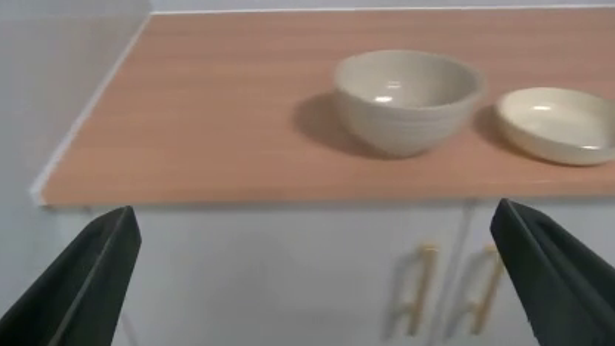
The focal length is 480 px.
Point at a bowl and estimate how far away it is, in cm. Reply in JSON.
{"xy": [410, 92], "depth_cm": 53.8}
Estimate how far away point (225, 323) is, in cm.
61.2
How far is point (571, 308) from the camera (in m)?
0.092
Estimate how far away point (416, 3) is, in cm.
88.2
